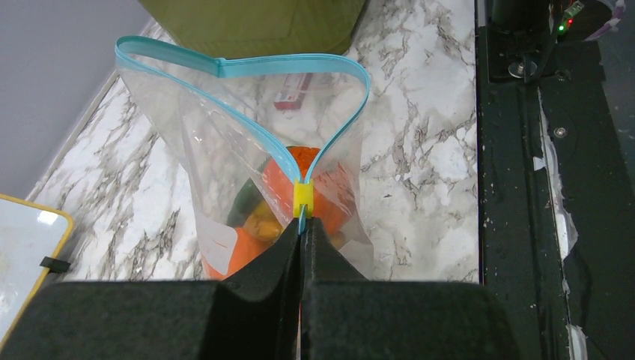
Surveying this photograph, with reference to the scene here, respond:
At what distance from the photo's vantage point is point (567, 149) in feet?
1.050

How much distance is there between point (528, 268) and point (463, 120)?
0.177 meters

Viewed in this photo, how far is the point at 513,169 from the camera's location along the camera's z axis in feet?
1.081

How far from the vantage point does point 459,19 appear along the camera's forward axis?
1.518ft

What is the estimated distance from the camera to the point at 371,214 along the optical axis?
13.86 inches

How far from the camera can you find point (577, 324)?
9.82 inches

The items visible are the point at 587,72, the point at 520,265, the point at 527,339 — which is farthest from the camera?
the point at 587,72

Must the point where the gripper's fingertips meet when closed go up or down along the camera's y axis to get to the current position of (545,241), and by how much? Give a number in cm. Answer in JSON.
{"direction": "down", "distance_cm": 3.3}

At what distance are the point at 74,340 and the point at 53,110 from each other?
77.7 cm

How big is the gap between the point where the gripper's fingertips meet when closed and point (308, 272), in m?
0.064

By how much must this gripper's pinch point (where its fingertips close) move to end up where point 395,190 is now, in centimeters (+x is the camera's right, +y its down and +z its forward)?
(9.0, -1.2, 20.9)

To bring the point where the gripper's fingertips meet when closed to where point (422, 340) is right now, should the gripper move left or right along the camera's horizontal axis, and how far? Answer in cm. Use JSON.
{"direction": "right", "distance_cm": 1.7}

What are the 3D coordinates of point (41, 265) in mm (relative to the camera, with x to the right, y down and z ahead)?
(-360, 104, 413)

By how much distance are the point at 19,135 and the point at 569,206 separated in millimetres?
814

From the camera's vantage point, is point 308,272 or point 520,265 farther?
point 520,265

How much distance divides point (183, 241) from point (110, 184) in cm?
20.6

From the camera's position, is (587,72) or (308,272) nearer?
(308,272)

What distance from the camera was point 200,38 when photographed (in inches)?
20.87

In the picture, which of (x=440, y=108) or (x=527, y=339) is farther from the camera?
(x=440, y=108)

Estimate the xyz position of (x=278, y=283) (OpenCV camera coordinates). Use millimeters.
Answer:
(-10, 23, 74)

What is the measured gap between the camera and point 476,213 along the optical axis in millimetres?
319

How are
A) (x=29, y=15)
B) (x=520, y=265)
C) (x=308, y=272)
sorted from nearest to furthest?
(x=308, y=272) → (x=520, y=265) → (x=29, y=15)

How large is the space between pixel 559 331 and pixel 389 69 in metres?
0.355

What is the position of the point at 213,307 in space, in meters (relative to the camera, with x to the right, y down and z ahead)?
(-0.011, 0.012, 0.033)

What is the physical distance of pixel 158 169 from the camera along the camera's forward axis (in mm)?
495

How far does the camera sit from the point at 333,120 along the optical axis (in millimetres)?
437

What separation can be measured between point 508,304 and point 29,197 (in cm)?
74.5
